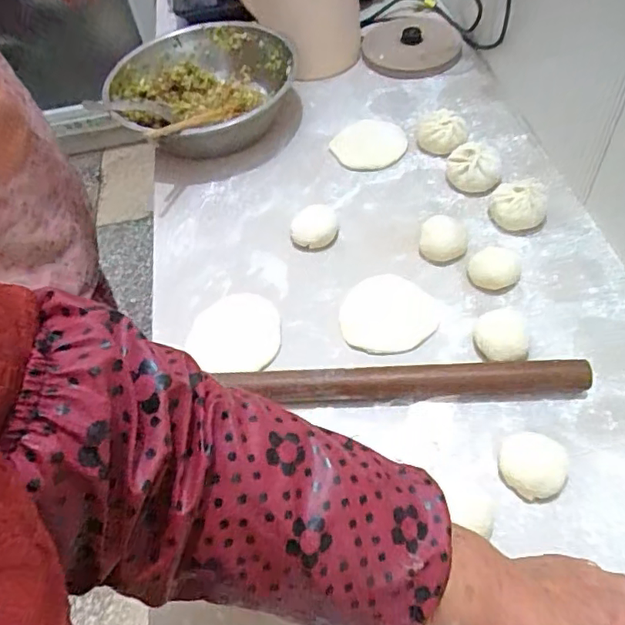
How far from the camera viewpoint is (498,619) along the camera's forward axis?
1.001 feet

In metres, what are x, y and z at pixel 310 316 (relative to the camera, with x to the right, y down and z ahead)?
(-0.002, 0.004, 0.591)

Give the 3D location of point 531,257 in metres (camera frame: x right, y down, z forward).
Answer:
(0.246, -0.062, 0.616)

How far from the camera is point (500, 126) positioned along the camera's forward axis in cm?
76.0

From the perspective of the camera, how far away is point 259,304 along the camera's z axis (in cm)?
61.0

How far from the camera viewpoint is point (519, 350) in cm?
53.0

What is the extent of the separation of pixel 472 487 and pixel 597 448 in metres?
0.118

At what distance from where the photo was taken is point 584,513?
455 mm

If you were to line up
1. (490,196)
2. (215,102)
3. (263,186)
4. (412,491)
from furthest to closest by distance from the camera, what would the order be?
(215,102)
(263,186)
(490,196)
(412,491)

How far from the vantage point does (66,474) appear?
0.687ft

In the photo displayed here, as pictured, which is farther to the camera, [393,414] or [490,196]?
[490,196]

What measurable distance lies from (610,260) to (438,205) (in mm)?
206

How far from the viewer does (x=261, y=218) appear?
691 mm

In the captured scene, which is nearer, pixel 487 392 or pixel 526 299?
pixel 487 392

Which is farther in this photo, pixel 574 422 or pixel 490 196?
pixel 490 196

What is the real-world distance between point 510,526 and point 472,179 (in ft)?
1.312

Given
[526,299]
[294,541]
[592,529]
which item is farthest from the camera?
[526,299]

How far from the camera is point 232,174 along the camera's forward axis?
0.751 meters

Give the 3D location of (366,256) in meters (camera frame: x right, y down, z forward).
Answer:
(0.063, -0.066, 0.641)

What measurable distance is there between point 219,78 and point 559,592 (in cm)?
81.6

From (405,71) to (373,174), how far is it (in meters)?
0.235

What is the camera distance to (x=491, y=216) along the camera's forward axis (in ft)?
2.110

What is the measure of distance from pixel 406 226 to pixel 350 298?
0.424ft
